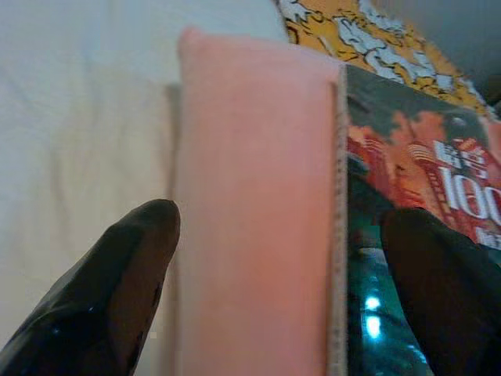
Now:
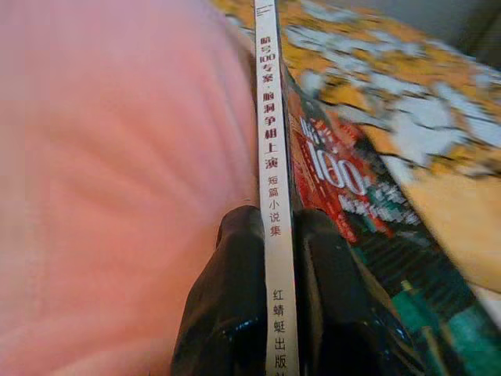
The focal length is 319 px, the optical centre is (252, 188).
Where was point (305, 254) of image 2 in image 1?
on the gripper
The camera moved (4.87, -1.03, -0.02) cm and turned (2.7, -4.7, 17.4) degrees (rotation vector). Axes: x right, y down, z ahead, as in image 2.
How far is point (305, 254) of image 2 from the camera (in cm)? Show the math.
Match in image 1: it moves with the camera, so can't triangulate
Depth by eye ≈ 7.6 cm
